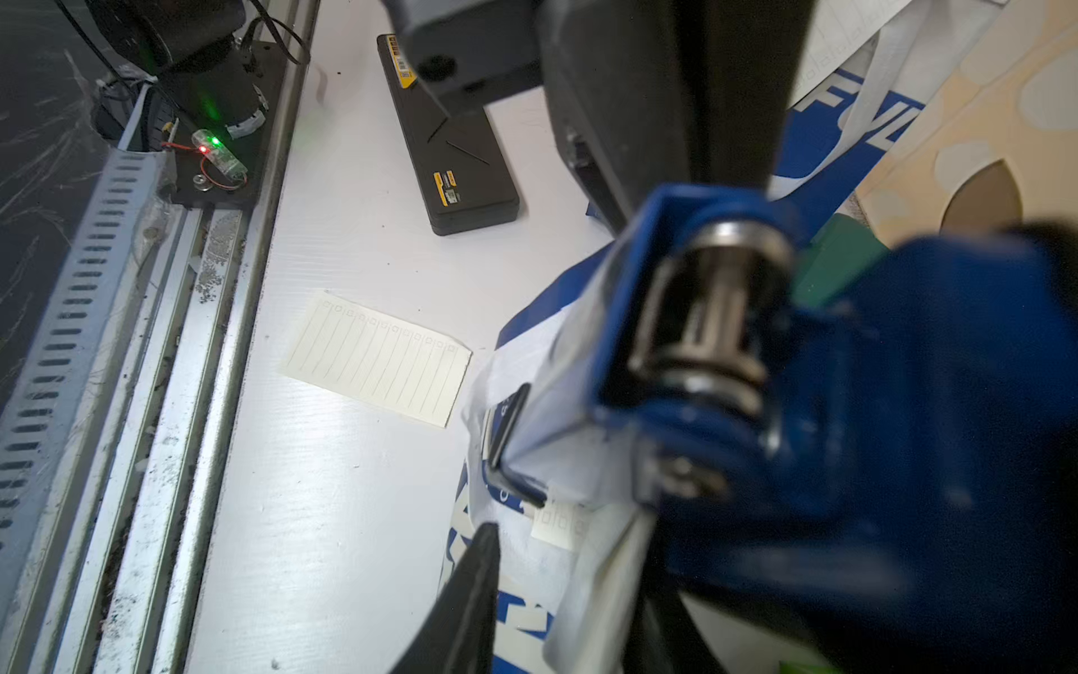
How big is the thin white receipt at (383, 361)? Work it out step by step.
Physical size ≈ 14.4 cm
Endpoints: (297, 330), (459, 389)
Size in the image = √((459 - 297)² + (389 - 330)²) = 172 px
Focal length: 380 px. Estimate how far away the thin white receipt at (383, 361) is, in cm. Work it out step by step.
Distance = focal length · physical size / size in the image = 380 · 14.4 / 172 = 31.8 cm
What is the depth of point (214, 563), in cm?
25.3
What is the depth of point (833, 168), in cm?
28.6
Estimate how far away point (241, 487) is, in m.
0.27
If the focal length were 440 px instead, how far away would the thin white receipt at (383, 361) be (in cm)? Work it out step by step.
Distance = focal length · physical size / size in the image = 440 · 14.4 / 172 = 36.8 cm
